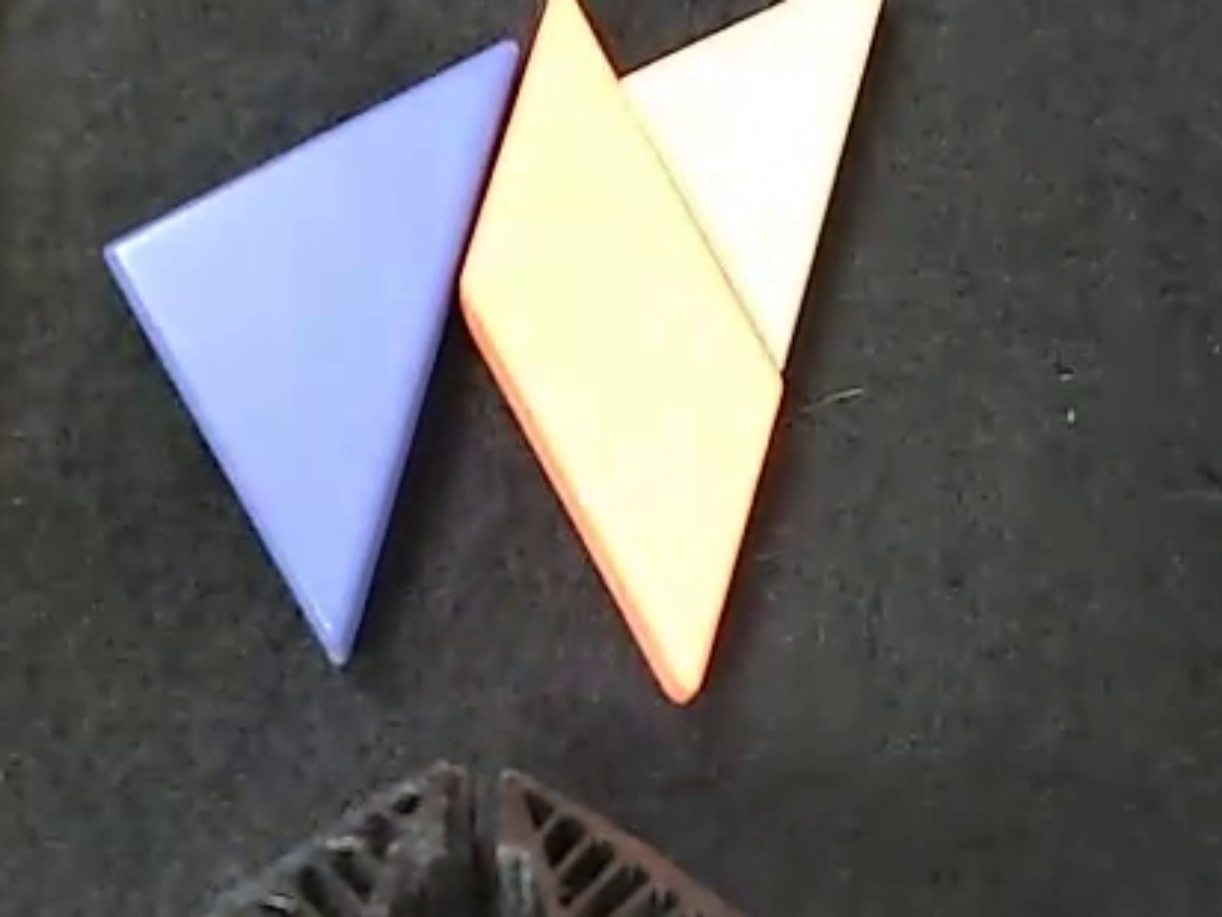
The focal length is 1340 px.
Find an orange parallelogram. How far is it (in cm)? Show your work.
Pixel: (642, 381)
Endpoints: (512, 403), (729, 287)
Span in the image = √((729 - 512)² + (403 - 287)²) = 246 px
Real span ≈ 2.6 cm
Depth = focal length · real span / span in the image = 1340 · 2.6 / 246 = 14.2 cm
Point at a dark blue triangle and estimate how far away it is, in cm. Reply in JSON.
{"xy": [292, 292], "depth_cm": 13.5}
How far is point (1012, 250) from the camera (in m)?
0.151
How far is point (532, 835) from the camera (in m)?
0.119
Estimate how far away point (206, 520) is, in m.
0.140
